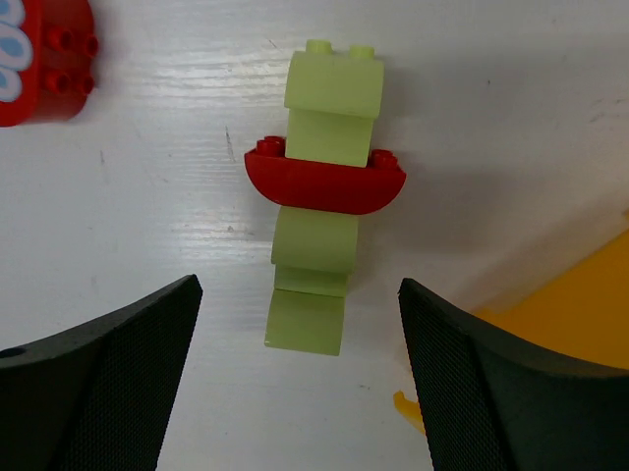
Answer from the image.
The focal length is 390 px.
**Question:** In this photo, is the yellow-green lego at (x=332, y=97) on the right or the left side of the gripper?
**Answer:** right

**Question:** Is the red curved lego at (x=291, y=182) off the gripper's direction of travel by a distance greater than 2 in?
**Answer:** no

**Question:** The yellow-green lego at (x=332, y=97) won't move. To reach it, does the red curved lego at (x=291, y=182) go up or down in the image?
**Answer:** up

